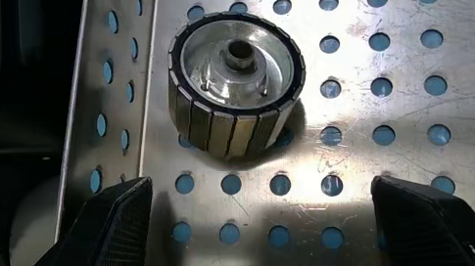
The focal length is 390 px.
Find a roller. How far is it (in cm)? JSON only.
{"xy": [236, 81], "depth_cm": 10.2}
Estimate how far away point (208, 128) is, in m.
0.104
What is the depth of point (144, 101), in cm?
13.1
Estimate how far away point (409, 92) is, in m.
0.119
